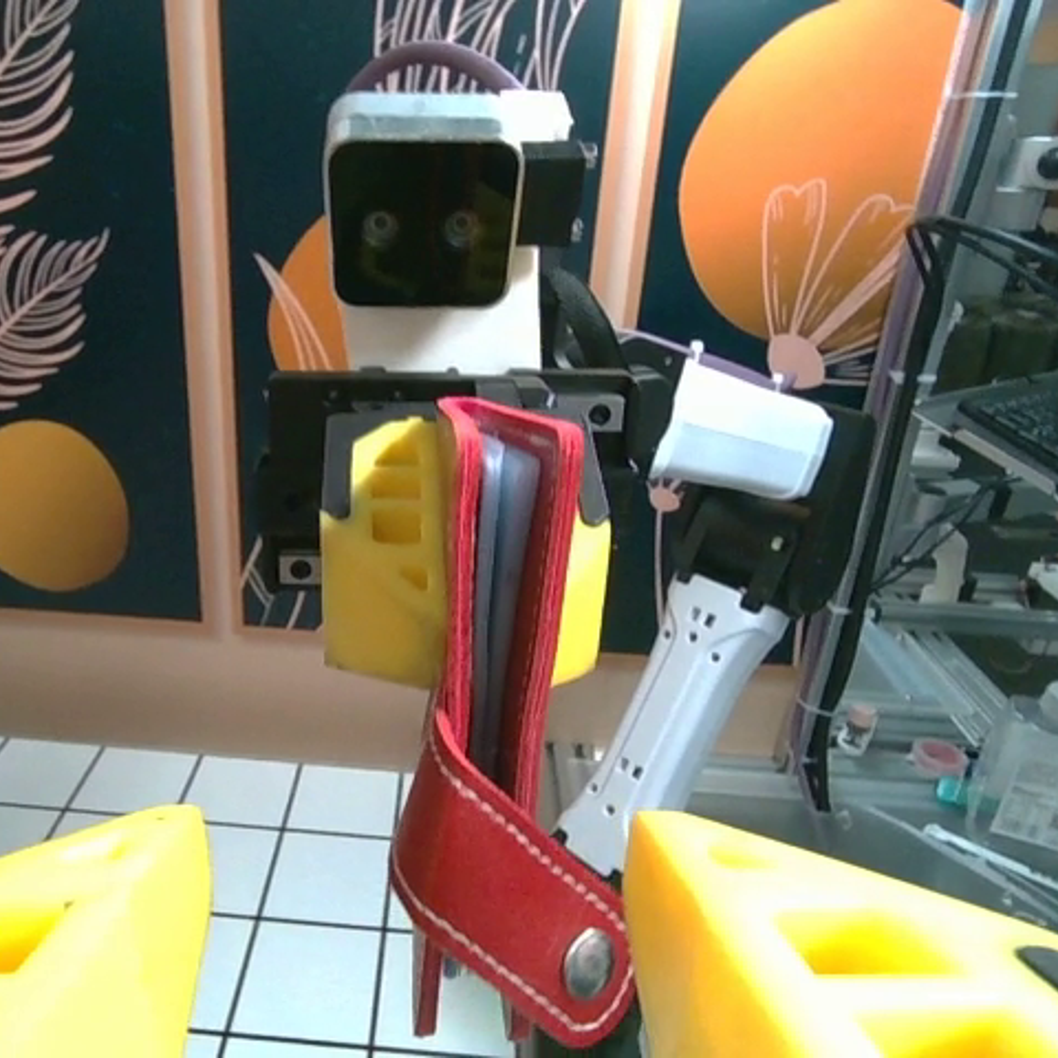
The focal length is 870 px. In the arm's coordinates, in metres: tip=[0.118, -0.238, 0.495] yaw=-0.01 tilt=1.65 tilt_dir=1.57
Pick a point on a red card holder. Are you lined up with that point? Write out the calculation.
Red card holder: at (468, 838)
Spot straight below the gripper: below the picture
Offset right in the picture ~ 0.008 m
Offset up in the picture ~ 0.026 m
Picture right, in the arm's axes = (cos(yaw), sin(yaw)) = (cos(-0.01), sin(-0.01)) = (1.000, -0.010)
Picture up, in the arm's axes = (-sin(yaw), cos(yaw)) = (0.010, 1.000)
Move = offset right * picture right + offset up * picture up = 0.008 * (1.000, -0.010) + 0.026 * (0.010, 1.000) = (0.008, 0.026) m
Goal = tip + move = (0.118, -0.238) + (0.008, 0.026) = (0.126, -0.212) m
Length of the move = sqrt(0.008**2 + 0.026**2) = 0.027 m
Lined up (within 0.02 m)? 0.027 >= 0.02, so no
